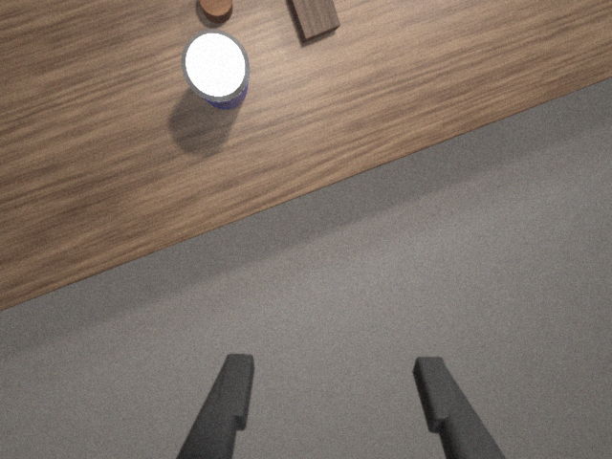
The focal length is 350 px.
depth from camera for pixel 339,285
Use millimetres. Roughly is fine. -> About 1406 mm
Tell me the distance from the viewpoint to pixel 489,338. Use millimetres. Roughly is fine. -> About 1620 mm
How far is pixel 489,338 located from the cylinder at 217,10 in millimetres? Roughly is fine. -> About 1739 mm
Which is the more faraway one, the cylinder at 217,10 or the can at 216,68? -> The cylinder
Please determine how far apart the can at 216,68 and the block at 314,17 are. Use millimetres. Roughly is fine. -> About 164 mm
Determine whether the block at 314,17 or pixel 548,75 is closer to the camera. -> The block at 314,17
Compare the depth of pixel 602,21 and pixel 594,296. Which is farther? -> Pixel 594,296
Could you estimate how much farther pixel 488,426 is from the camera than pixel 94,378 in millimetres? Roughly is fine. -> About 448 mm
